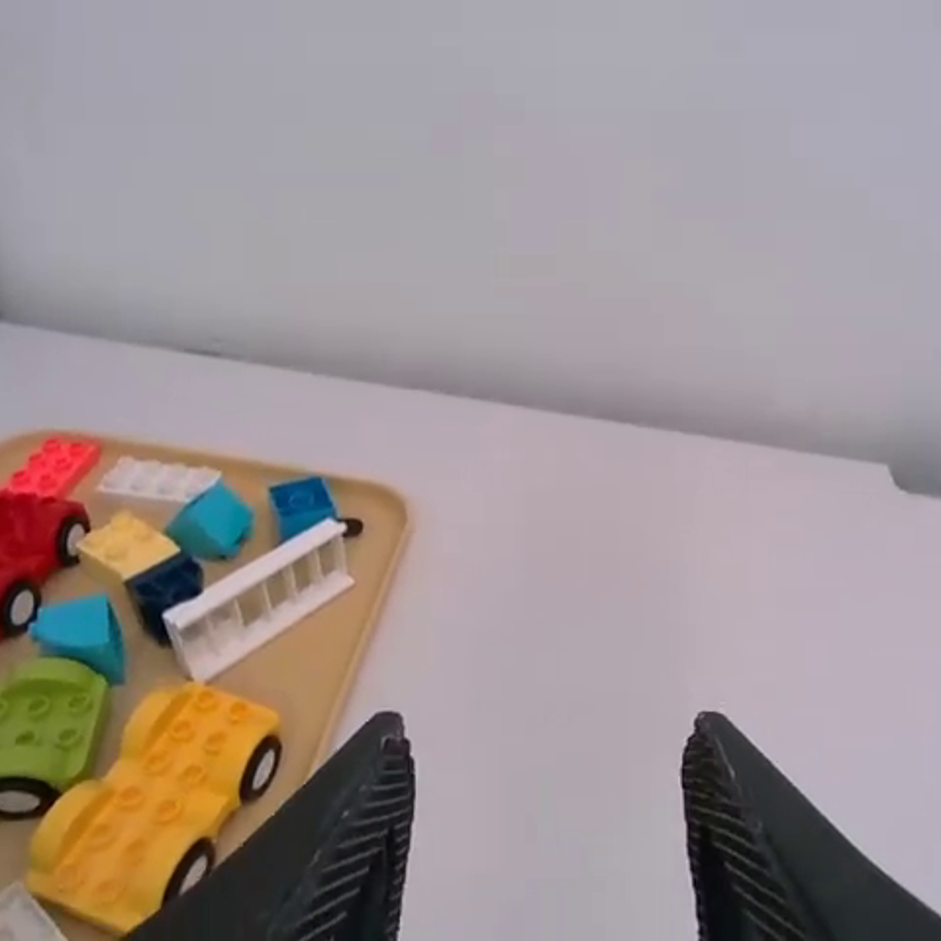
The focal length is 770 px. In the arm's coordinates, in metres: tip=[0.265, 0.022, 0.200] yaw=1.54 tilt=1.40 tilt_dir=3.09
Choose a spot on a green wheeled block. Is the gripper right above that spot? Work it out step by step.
Green wheeled block: at (20, 730)
Spot straight below the gripper: below the picture
Offset right in the picture: about -0.201 m
Offset up in the picture: about 0.138 m
Picture right, in the arm's axes = (cos(yaw), sin(yaw)) = (cos(1.54), sin(1.54)) = (0.031, 1.000)
Picture up, in the arm's axes = (-sin(yaw), cos(yaw)) = (-1.000, 0.031)
Move = offset right * picture right + offset up * picture up = -0.201 * (0.031, 1.000) + 0.138 * (-1.000, 0.031) = (-0.144, -0.197) m
Goal = tip + move = (0.265, 0.022) + (-0.144, -0.197) = (0.121, -0.175) m
Distance to move = sqrt((-0.144)^2 + (-0.197)^2) = 0.244 m
Lined up (within 0.02 m)? 0.244 >= 0.02, so no
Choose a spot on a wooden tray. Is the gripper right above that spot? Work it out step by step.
Wooden tray: at (320, 655)
Spot straight below the gripper: below the picture
Offset right in the picture: about -0.092 m
Offset up in the picture: about 0.204 m
Picture right, in the arm's axes = (cos(yaw), sin(yaw)) = (cos(1.54), sin(1.54)) = (0.031, 1.000)
Picture up, in the arm's axes = (-sin(yaw), cos(yaw)) = (-1.000, 0.031)
Move = offset right * picture right + offset up * picture up = -0.092 * (0.031, 1.000) + 0.204 * (-1.000, 0.031) = (-0.207, -0.086) m
Goal = tip + move = (0.265, 0.022) + (-0.207, -0.086) = (0.058, -0.064) m
Distance to move = sqrt((-0.207)^2 + (-0.086)^2) = 0.224 m
Lined up (within 0.02 m)? 0.224 >= 0.02, so no
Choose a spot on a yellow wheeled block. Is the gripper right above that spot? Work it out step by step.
Yellow wheeled block: at (153, 800)
Spot straight below the gripper: below the picture
Offset right in the picture: about -0.136 m
Offset up in the picture: about 0.112 m
Picture right, in the arm's axes = (cos(yaw), sin(yaw)) = (cos(1.54), sin(1.54)) = (0.031, 1.000)
Picture up, in the arm's axes = (-sin(yaw), cos(yaw)) = (-1.000, 0.031)
Move = offset right * picture right + offset up * picture up = -0.136 * (0.031, 1.000) + 0.112 * (-1.000, 0.031) = (-0.116, -0.133) m
Goal = tip + move = (0.265, 0.022) + (-0.116, -0.133) = (0.149, -0.111) m
Distance to move = sqrt((-0.116)^2 + (-0.133)^2) = 0.176 m
Lined up (within 0.02 m)? 0.176 >= 0.02, so no
